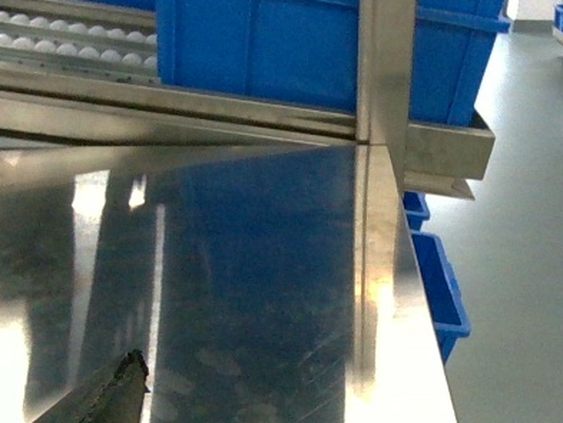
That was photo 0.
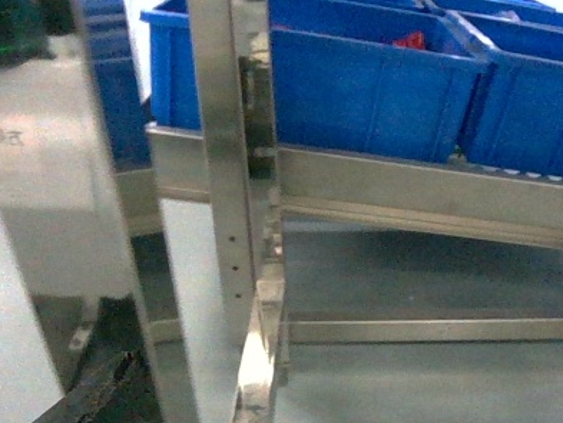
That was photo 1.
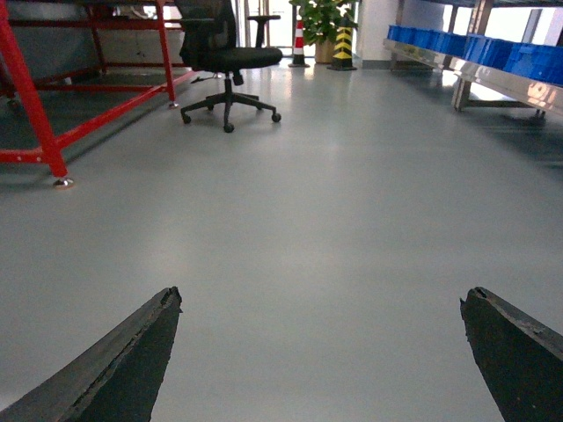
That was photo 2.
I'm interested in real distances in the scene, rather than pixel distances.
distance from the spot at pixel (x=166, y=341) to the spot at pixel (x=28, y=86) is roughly one hundred fifty-eight centimetres
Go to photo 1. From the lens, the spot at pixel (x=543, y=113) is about eighty-three centimetres away.
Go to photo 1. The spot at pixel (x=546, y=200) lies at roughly eighty-four centimetres from the camera.
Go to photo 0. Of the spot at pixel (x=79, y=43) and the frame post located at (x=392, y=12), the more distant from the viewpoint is the spot at pixel (x=79, y=43).
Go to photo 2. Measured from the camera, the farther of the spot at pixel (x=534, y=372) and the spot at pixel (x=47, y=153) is the spot at pixel (x=47, y=153).
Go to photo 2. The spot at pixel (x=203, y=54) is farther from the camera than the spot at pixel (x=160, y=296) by one hundred ninety-one centimetres.
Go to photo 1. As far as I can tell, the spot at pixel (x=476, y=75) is eighty-one centimetres from the camera.
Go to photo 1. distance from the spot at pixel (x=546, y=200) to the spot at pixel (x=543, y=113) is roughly thirteen centimetres
